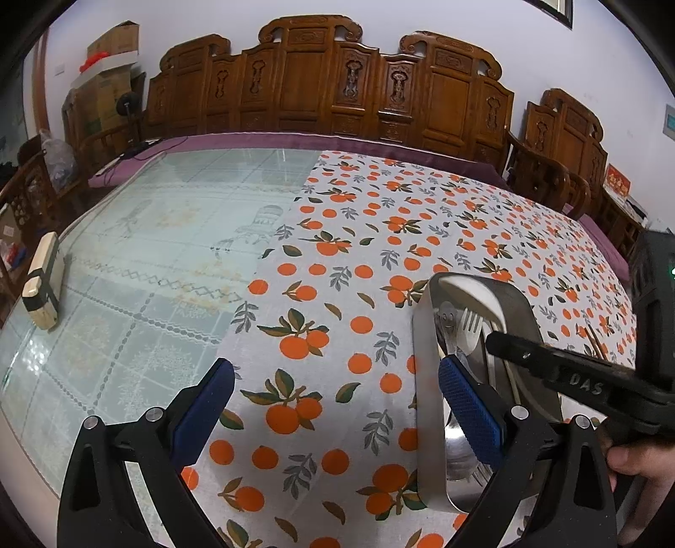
As for the carved wooden bench at (329, 84) and the tray at (426, 380), the farther away is the carved wooden bench.
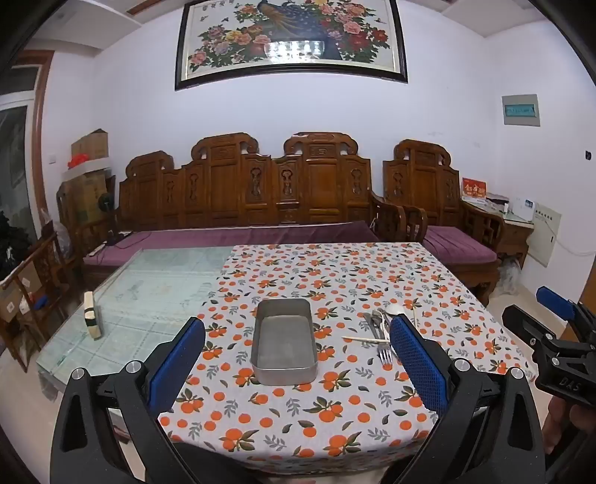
As for the tablecloth at (335, 276) and the carved wooden bench at (246, 186), the farther away is the carved wooden bench.
